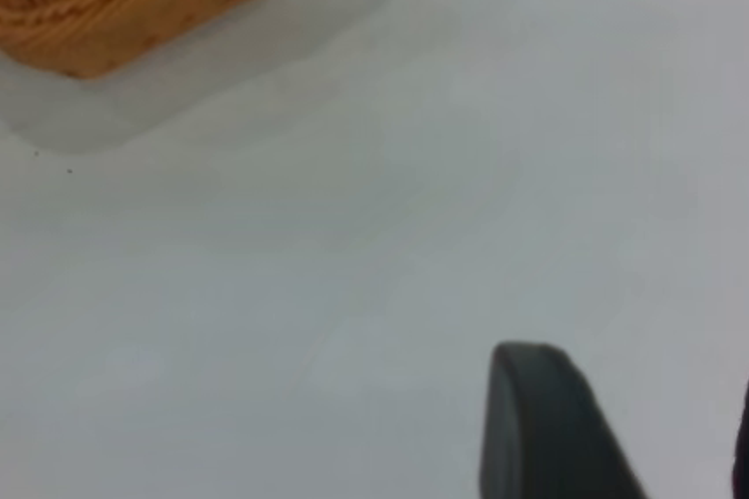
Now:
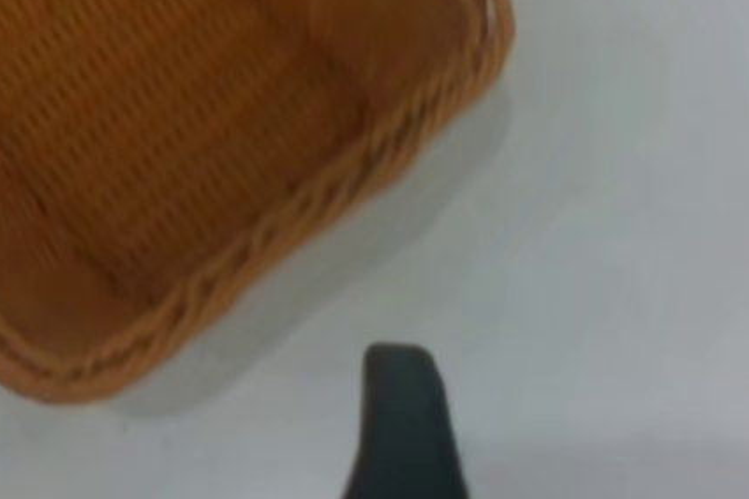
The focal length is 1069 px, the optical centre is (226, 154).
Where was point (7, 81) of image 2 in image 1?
out of view
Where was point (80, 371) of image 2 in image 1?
[24, 21]
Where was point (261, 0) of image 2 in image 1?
out of view
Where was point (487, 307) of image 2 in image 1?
[355, 114]
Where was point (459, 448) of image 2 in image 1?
[311, 211]
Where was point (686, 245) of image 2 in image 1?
[521, 94]
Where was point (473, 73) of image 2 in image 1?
out of view
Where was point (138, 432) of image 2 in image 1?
[49, 160]
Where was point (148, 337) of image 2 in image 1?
[83, 7]
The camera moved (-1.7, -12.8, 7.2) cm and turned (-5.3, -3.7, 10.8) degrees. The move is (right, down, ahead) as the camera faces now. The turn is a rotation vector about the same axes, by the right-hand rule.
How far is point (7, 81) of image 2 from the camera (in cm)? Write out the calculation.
In image 1: out of view, so can't triangulate
Depth ≈ 42.7 cm
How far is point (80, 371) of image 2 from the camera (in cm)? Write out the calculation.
In image 1: (24, 21)
Lens distortion: small
Without the rotation = (24, 21) rotated by (5.3, 3.7, -10.8) degrees = (61, -44)
Parallax in y = -44 - 371 = -415 px
Pixels from centre = -44 - 154 = -198 px
Depth = (focal length · move down - pixels from centre · move ahead) / parallax = (1069 · (-12.8) - (-198) · 7.2) / (-415) = (-13683.2 - (-1425.6)) / (-415) = -12257.6 / (-415) = 29.5 cm
